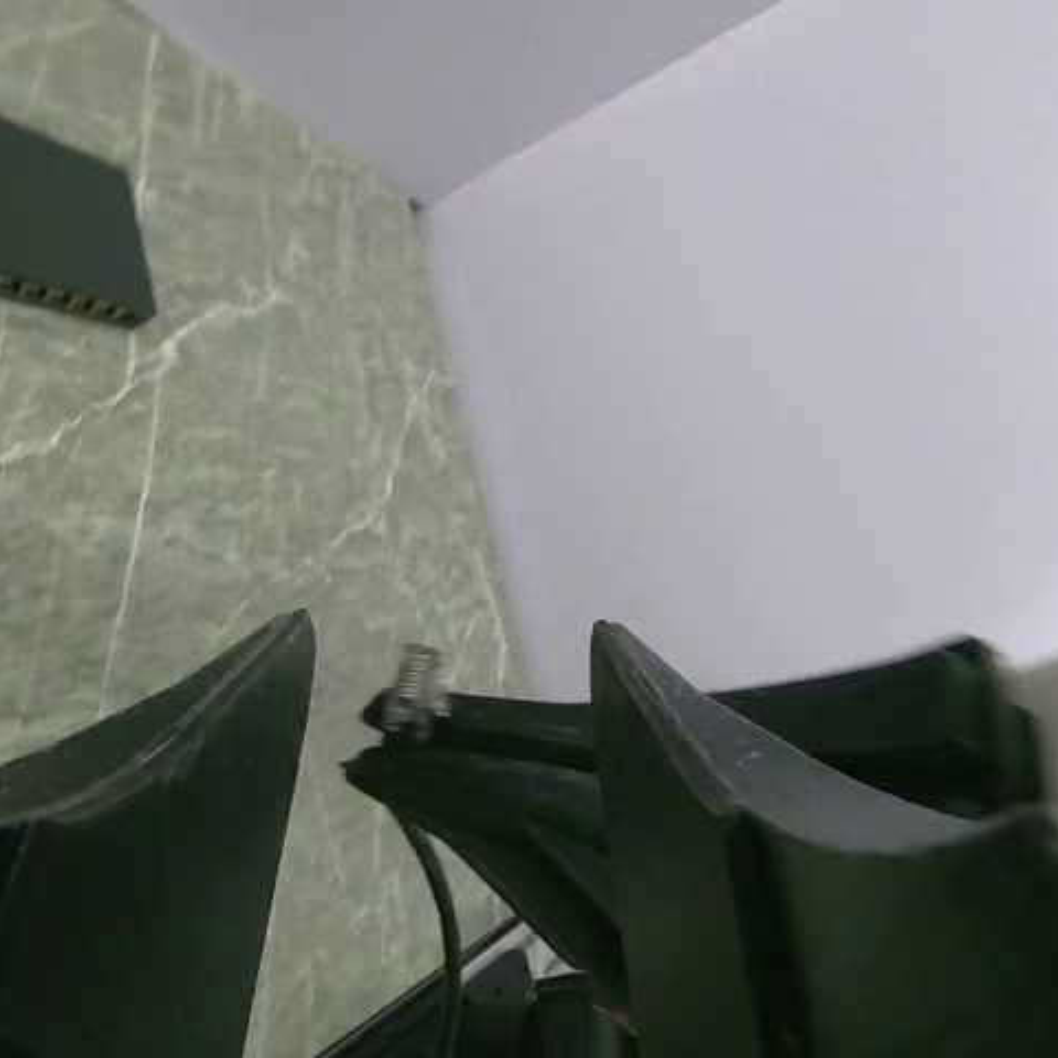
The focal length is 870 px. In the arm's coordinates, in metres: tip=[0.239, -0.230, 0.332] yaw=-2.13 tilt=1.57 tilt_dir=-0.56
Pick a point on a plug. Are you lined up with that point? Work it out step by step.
Plug: pixel (408, 691)
Going straight down, the gripper lands: left of the picture
Gap right in the picture ≈ 0.017 m
Gap up in the picture ≈ 0.003 m
Picture right, in the arm's axes = (cos(yaw), sin(yaw)) = (cos(-2.13), sin(-2.13)) = (-0.531, -0.848)
Picture up, in the arm's axes = (-sin(yaw), cos(yaw)) = (0.848, -0.531)
Move = gap right × picture right + gap up × picture up = 0.017 × (-0.531, -0.848) + 0.003 × (0.848, -0.531) = (-0.006, -0.016) m
New position = tip + move = (0.239, -0.230) + (-0.006, -0.016) = (0.233, -0.246) m
Length of the move = √((-0.006)² + (-0.016)²) = 0.017 m
Lined up (within 0.02 m)? 0.017 < 0.02, so yes
